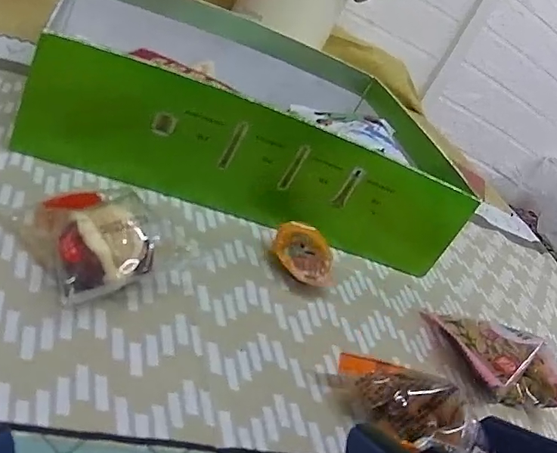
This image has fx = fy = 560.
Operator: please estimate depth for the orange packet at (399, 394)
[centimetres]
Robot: 23.3 cm.
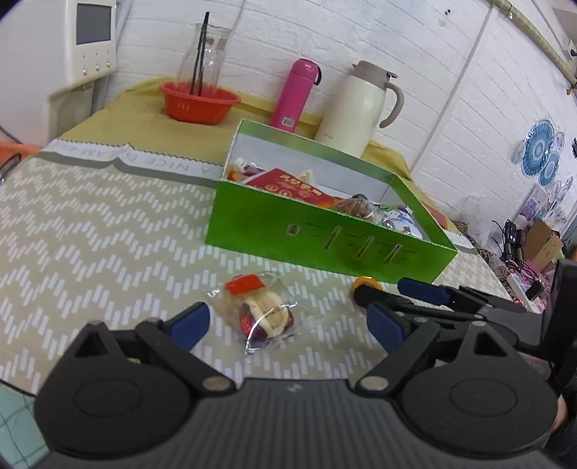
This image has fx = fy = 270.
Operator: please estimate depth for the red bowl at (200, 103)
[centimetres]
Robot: 43.9 cm.
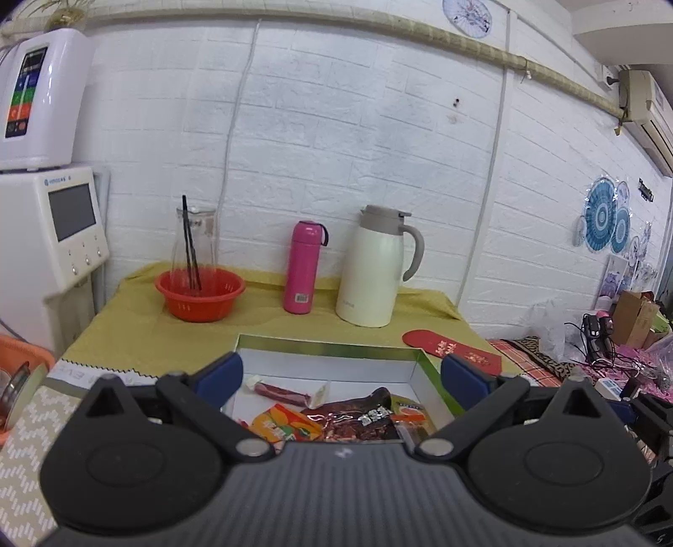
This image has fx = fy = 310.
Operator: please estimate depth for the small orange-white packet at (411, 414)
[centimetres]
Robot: 39.9 cm.
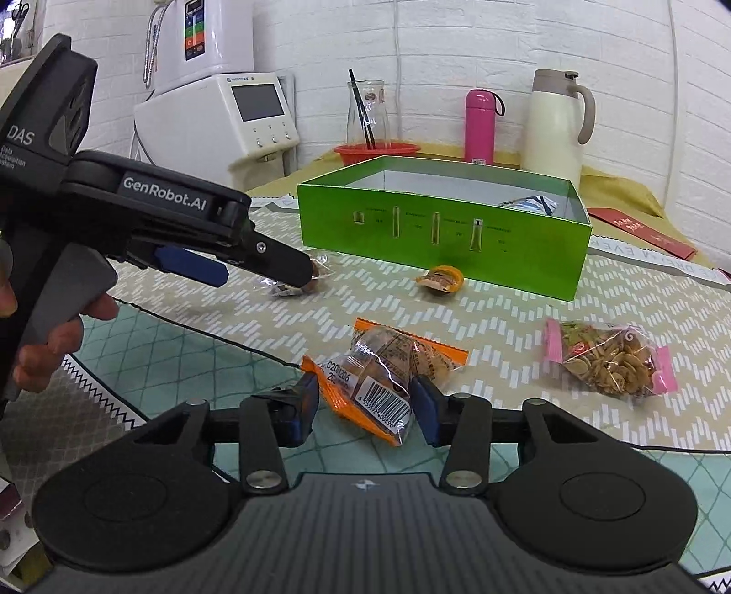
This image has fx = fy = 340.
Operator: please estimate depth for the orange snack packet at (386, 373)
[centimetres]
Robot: 14.0 cm.
